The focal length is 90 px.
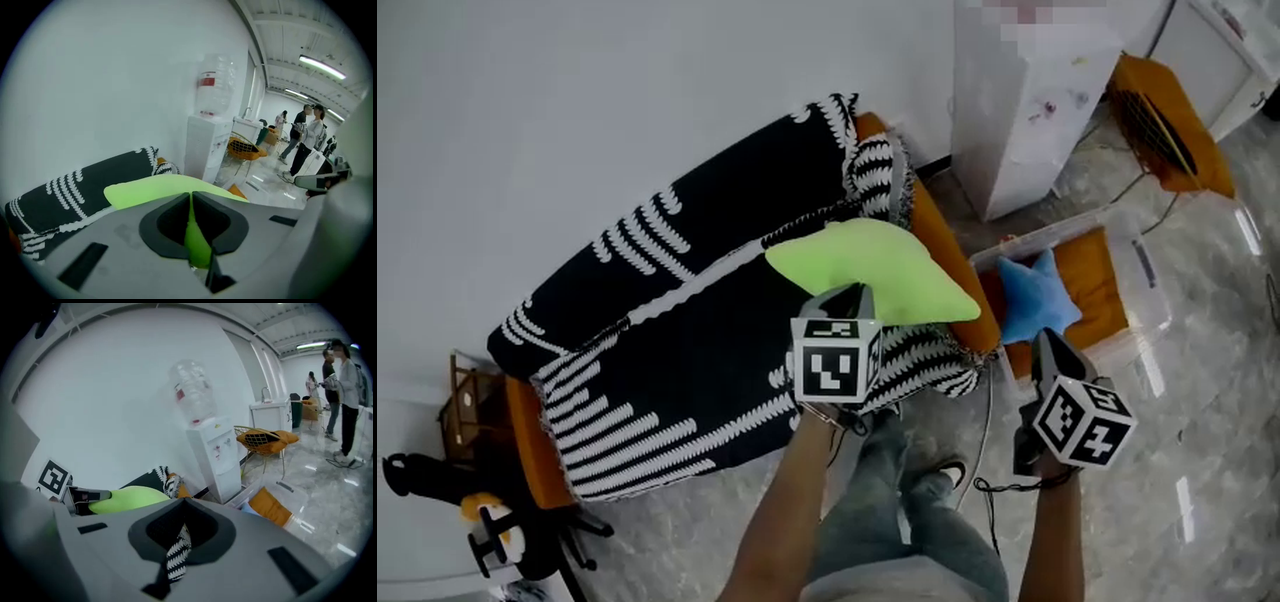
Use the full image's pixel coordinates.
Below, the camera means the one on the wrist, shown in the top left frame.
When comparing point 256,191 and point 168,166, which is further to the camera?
point 256,191

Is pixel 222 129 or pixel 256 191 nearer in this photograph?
pixel 222 129

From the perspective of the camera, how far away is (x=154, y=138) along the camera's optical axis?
595 mm

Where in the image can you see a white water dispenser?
(207, 146)

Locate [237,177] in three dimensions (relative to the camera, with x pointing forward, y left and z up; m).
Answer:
(0.948, -0.582, -0.322)

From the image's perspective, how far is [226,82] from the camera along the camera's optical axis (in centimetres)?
50.5

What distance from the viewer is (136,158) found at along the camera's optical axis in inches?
19.51

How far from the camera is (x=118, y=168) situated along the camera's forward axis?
0.43 m

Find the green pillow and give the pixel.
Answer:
[152, 189]

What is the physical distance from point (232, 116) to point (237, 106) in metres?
0.24

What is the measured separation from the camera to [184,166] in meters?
1.00

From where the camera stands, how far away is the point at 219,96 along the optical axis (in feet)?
1.81

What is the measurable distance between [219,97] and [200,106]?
0.524 ft

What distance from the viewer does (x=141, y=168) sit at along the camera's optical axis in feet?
1.69

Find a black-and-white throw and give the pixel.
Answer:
(64, 196)

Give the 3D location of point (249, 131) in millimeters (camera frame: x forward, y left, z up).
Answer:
(1309, -1039, 322)

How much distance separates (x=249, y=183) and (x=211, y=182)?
446 mm

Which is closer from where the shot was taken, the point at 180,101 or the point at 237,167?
the point at 180,101

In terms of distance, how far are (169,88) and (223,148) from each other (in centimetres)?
67.7

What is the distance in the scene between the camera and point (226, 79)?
496 mm
